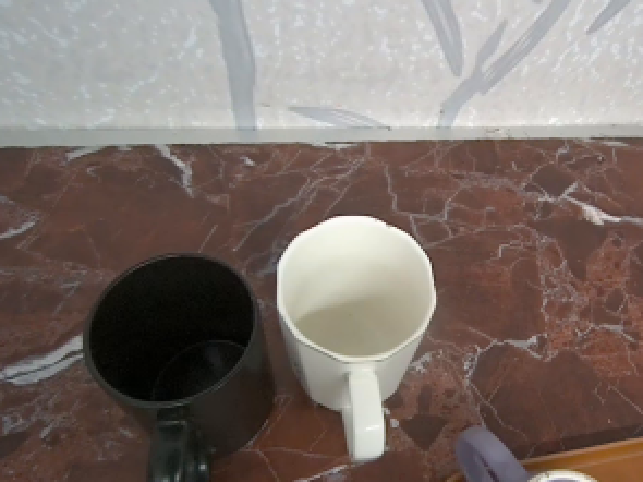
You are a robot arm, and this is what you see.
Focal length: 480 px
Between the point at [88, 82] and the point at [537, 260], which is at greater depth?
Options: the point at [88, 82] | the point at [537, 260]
the point at [88, 82]
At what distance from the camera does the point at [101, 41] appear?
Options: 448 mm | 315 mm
448 mm
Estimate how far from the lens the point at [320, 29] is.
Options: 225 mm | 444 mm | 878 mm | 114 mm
444 mm
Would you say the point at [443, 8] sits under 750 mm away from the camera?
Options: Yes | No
Yes
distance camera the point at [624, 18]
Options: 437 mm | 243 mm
437 mm
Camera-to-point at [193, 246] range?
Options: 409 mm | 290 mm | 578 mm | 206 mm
409 mm
